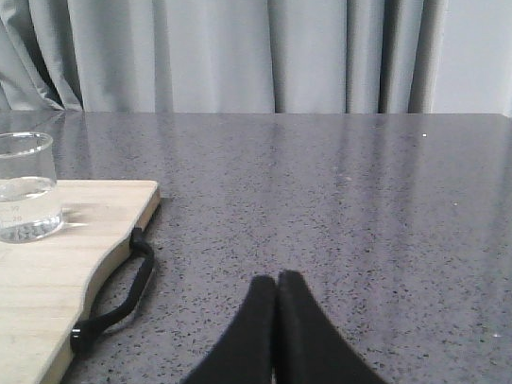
<question>How far would the fingers have to move in a straight line to touch the black strap handle, in millimetres? Tell me briefly.</question>
<answer>Measured at the fingertips, my distance to the black strap handle is 155 millimetres.</answer>
